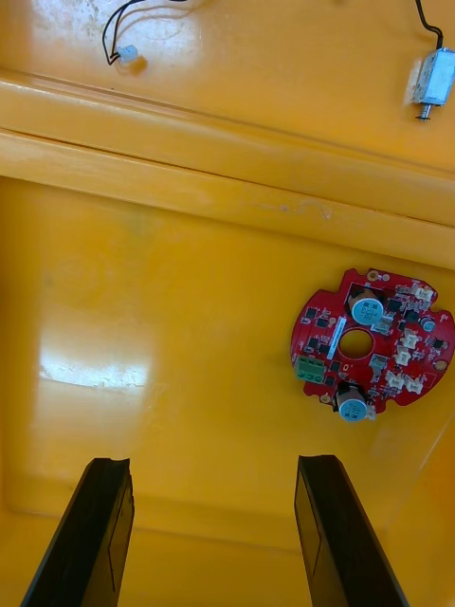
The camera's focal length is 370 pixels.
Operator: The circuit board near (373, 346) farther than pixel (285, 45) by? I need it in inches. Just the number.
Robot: 1.9
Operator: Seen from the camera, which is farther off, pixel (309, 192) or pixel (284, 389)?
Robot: pixel (284, 389)
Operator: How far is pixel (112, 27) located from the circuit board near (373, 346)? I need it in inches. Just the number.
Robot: 8.2
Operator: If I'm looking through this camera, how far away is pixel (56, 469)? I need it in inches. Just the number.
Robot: 10.7
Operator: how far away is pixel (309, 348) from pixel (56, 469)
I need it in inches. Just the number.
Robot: 8.1
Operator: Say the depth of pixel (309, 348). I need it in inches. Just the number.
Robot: 8.7
